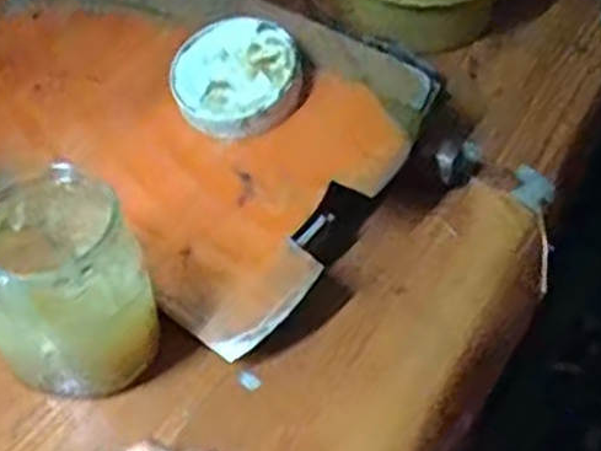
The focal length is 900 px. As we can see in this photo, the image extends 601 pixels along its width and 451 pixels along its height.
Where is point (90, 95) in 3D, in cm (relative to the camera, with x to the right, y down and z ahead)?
(-13.5, -8.4, 57.7)

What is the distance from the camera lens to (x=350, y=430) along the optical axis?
0.47 m

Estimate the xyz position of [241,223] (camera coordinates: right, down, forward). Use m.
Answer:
(-0.033, -0.001, 0.503)

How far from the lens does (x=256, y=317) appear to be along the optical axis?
1.536ft

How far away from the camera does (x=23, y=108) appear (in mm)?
587

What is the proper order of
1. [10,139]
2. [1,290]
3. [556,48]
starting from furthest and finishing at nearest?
[556,48] > [10,139] > [1,290]

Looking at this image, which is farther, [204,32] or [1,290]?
[204,32]

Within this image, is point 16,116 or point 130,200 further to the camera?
point 16,116

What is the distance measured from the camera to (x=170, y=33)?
23.36 inches

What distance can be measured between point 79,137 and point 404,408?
0.26 meters

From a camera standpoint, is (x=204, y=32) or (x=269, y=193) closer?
(x=269, y=193)

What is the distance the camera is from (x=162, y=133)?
1.779 feet

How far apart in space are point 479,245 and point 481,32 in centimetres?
18.7

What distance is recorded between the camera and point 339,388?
0.48m

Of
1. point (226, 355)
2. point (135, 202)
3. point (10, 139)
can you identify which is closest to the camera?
point (226, 355)

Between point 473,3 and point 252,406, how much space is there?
32.9 centimetres

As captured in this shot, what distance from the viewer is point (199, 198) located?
20.20 inches

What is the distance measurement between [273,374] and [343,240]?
0.09 m

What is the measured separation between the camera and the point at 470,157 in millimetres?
567

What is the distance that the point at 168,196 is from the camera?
517 millimetres

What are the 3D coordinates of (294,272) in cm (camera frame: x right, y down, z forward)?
(-0.3, 2.5, 47.9)

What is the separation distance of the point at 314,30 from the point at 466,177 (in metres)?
0.13

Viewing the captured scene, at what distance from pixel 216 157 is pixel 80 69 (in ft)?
0.44
